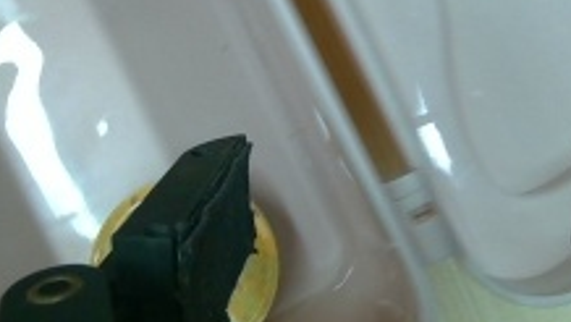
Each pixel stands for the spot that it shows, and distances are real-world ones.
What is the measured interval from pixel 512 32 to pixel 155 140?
152 mm

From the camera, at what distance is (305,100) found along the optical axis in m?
0.243

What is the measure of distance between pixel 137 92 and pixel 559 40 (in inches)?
6.59

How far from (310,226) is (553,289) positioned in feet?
0.409

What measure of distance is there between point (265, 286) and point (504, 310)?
108 mm

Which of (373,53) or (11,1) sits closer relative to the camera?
(373,53)

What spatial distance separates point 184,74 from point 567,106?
0.506ft

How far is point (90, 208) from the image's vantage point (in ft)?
0.809

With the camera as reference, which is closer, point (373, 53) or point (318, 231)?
point (373, 53)

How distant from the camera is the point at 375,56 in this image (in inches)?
5.29

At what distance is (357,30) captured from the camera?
0.134 meters

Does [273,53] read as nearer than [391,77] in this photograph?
No

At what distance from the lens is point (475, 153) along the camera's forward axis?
0.144 meters

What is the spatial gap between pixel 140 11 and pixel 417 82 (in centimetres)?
14.9

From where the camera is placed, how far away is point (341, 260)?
24.3cm

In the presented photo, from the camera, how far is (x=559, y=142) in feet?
0.501

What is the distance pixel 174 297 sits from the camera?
0.069m

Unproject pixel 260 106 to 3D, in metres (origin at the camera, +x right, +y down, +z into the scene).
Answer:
(-0.010, -0.024, 0.245)

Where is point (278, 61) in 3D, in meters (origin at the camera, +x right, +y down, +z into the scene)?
(-0.002, -0.042, 0.243)

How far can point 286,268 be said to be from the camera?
243 mm

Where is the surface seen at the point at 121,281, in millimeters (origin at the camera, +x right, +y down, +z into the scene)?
(-18, 14, 69)
